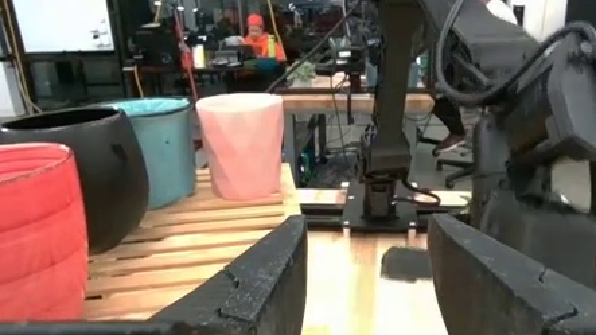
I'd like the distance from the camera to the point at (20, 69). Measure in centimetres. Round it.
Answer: It's about 465cm away.
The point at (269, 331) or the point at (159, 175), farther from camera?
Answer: The point at (159, 175), I'd say.
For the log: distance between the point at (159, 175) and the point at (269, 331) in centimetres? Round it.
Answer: 39cm
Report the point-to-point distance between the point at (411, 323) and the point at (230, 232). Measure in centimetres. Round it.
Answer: I get 27cm.
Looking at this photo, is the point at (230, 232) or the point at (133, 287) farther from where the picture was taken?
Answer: The point at (230, 232) is deeper.
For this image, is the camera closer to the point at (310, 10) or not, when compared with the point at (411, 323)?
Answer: Nope
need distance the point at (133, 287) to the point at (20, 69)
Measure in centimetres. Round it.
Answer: Around 524cm, point to point.
